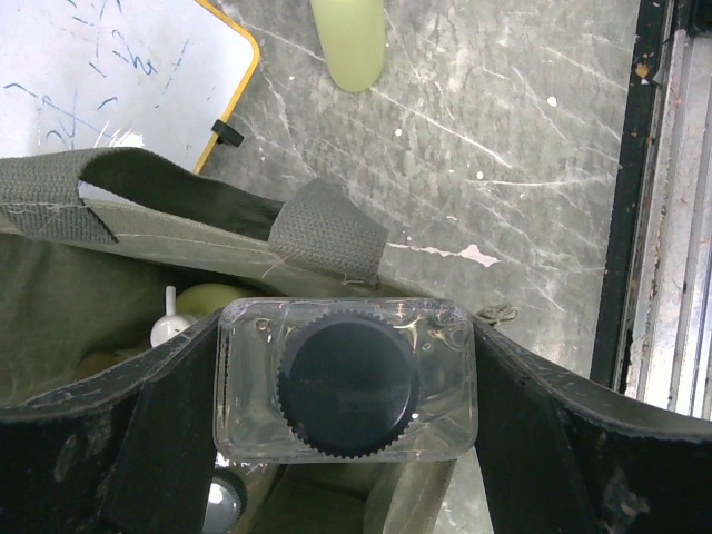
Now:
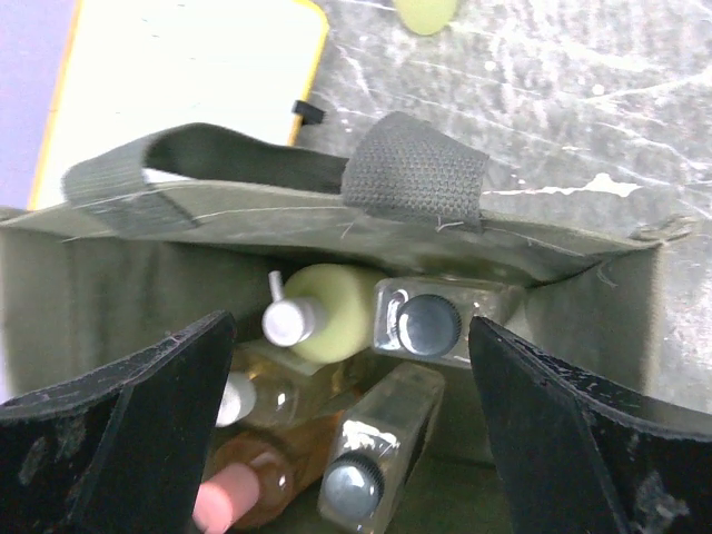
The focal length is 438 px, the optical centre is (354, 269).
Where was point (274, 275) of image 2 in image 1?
[169, 290]
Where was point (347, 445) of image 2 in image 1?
[218, 462]
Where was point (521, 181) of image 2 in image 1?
[409, 238]
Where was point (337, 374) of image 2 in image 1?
hidden
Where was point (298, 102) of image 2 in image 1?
[219, 122]
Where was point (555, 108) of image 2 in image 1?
[445, 182]
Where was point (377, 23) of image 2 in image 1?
[306, 68]
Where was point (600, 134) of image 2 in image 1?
[476, 211]
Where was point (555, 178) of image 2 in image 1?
[437, 241]
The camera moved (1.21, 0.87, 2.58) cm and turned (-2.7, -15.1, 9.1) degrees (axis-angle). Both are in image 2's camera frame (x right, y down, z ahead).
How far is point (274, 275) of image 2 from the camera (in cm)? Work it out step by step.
Match in image 1: (169, 290)
Lens distortion: small
Corrected for the turn = (169, 290) rotated by (2.7, 15.1, -9.1) degrees = (297, 287)
Disparity in x = 297 - 274 = 23 px
Pixels from centre = 297 - 354 = -57 px
Depth = (focal length · move right - pixels from centre · move ahead) / disparity = (438 · 1.21 - (-57) · 2.58) / 23 = (529.98 - (-147.06)) / 23 = 677.04 / 23 = 29.4 cm
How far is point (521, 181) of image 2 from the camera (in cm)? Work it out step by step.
Match in image 1: (409, 238)
Lens distortion: small
Corrected for the turn = (409, 238) rotated by (2.7, 15.1, -9.1) degrees = (525, 196)
Disparity in y = 196 - 181 = 15 px
Pixels from centre = 196 - 269 = -73 px
Depth = (focal length · move down - pixels from centre · move ahead) / disparity = (438 · 0.87 - (-73) · 2.58) / 15 = (381.06 - (-188.34)) / 15 = 569.4 / 15 = 38.0 cm
